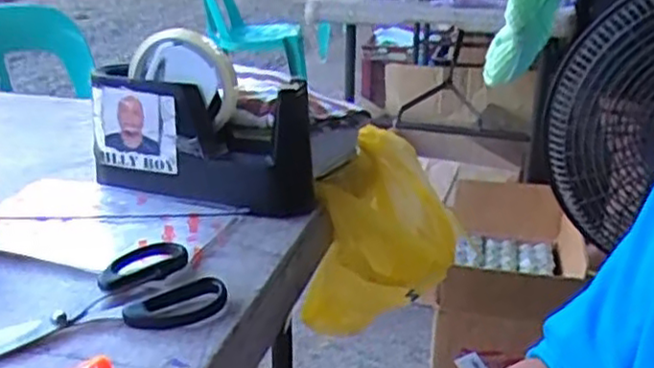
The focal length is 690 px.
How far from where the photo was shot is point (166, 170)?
1.857 ft

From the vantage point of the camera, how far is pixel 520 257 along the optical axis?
5.343ft

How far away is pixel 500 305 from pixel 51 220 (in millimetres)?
1002

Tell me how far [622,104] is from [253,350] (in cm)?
71.4

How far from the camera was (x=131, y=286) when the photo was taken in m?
0.441

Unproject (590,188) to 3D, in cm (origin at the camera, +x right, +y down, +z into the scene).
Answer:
(37.6, 0.6, 99.1)

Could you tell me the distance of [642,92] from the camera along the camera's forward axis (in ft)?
3.055

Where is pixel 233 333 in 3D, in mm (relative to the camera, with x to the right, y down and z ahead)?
(-56, 89, 415)

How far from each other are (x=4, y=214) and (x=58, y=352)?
7.80 inches

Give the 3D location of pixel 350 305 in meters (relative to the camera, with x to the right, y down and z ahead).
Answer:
(0.023, 0.117, 0.668)

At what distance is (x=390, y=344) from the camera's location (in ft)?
5.245

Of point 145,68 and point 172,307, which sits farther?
point 145,68

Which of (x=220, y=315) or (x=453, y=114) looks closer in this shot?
(x=220, y=315)

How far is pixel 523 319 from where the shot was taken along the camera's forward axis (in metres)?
1.364

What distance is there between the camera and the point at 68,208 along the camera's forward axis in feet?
1.777

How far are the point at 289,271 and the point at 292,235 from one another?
0.037 meters

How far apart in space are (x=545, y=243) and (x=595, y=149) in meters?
0.728

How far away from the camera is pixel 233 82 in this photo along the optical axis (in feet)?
1.840

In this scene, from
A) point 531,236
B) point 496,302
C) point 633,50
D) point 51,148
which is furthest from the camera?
point 531,236

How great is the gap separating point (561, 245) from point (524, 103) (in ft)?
2.288

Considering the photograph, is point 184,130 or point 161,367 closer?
point 161,367

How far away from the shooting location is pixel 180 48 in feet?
1.801

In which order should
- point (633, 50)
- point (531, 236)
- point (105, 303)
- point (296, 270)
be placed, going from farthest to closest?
point (531, 236)
point (633, 50)
point (296, 270)
point (105, 303)
